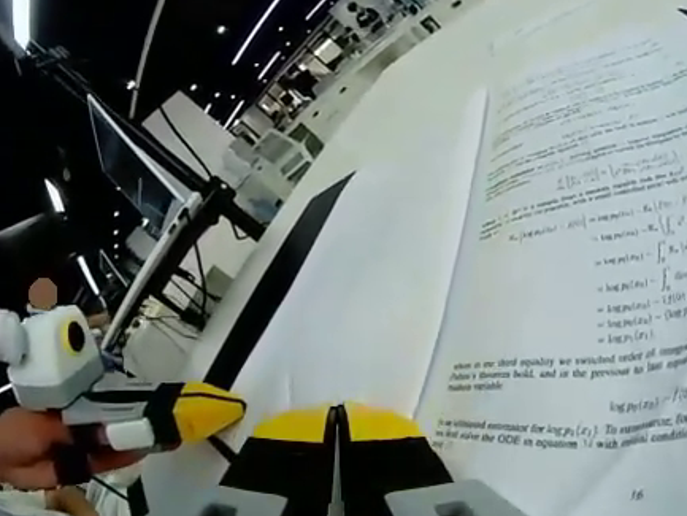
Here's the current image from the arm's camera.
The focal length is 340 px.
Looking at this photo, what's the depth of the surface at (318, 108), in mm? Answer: 2654 mm
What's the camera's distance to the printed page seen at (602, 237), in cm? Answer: 8.7 cm
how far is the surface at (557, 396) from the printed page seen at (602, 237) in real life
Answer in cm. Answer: 5.5 cm
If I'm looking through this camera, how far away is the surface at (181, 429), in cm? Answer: 18.0 cm
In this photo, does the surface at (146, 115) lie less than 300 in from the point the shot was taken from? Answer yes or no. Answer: Yes
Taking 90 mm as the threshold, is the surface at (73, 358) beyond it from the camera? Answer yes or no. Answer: Yes
